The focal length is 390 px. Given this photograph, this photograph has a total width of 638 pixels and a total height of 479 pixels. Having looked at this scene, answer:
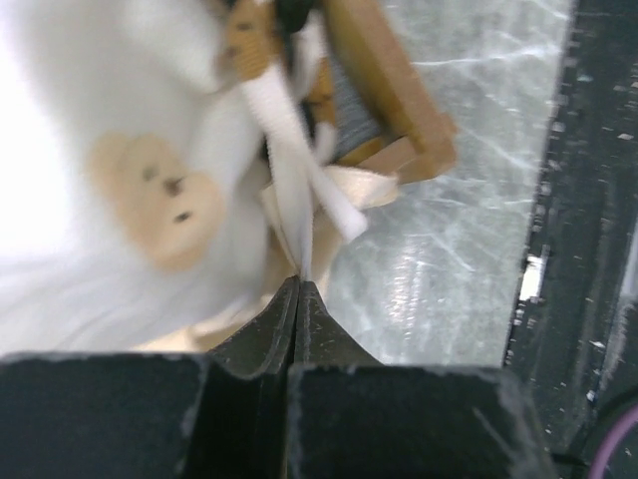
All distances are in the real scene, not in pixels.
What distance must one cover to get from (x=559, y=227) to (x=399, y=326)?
119 millimetres

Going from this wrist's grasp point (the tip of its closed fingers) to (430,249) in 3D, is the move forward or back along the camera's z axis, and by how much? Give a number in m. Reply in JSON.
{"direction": "forward", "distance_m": 0.099}

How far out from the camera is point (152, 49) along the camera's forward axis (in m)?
0.100

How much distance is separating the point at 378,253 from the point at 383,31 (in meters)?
0.144

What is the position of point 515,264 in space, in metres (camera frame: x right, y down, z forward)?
(0.127, 0.015, 0.248)

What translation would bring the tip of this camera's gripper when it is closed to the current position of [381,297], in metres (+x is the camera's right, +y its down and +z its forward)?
(0.047, 0.018, 0.103)

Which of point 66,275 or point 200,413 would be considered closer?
point 200,413

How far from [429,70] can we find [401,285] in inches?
5.28

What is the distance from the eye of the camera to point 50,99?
0.257ft

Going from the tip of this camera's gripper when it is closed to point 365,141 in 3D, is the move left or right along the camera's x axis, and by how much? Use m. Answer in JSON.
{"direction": "right", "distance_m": 0.026}

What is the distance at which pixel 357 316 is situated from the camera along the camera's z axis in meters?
0.254

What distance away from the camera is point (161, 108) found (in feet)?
0.339

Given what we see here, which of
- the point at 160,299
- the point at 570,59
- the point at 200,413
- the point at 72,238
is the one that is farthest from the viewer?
the point at 570,59

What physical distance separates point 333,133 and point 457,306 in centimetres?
15.7

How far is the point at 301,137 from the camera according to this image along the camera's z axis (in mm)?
125

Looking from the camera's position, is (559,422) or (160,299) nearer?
(160,299)

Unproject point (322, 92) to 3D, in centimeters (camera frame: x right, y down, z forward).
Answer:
(0.2, -5.7, 14.8)

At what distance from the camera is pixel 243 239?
0.424ft

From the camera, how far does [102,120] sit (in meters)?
0.088

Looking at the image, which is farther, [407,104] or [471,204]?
[471,204]

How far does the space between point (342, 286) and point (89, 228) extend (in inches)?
7.11

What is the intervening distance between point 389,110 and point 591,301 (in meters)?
0.203

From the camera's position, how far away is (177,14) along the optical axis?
0.334 feet

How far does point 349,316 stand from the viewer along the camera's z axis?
25.4 cm

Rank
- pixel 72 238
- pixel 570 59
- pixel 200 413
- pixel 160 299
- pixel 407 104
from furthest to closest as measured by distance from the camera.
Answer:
pixel 570 59
pixel 407 104
pixel 160 299
pixel 72 238
pixel 200 413

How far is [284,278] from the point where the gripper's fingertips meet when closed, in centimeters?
1.0

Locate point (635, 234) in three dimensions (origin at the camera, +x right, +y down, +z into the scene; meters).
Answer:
(0.199, -0.005, 0.241)
